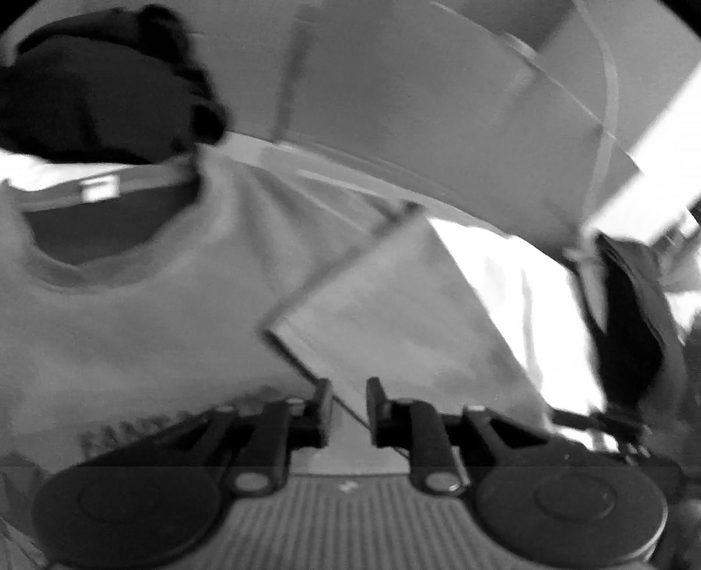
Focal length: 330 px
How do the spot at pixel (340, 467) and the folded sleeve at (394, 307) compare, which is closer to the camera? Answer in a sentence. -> Looking at the spot at pixel (340, 467) and the folded sleeve at (394, 307), what sits nearer the lens is the spot at pixel (340, 467).
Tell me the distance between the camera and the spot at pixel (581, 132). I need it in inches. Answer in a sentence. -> Looking through the camera, the spot at pixel (581, 132) is about 10.3 inches away.
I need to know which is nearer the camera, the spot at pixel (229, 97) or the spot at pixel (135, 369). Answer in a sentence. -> Comparing the spot at pixel (229, 97) and the spot at pixel (135, 369), the smaller distance from the camera belongs to the spot at pixel (135, 369).
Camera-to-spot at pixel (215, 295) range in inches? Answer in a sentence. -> The z-distance from the camera to the spot at pixel (215, 295) is 7.1 inches.
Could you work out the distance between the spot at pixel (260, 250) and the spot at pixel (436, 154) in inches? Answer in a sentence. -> The spot at pixel (260, 250) and the spot at pixel (436, 154) sit about 8.9 inches from each other.
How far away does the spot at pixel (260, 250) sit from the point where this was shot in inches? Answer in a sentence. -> The camera's distance to the spot at pixel (260, 250) comes out to 8.5 inches.
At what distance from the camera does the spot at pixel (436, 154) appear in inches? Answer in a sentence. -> Judging by eye, the spot at pixel (436, 154) is 12.5 inches from the camera.
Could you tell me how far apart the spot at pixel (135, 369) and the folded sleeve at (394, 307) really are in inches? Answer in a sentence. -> The straight-line distance between the spot at pixel (135, 369) and the folded sleeve at (394, 307) is 7.0 inches.
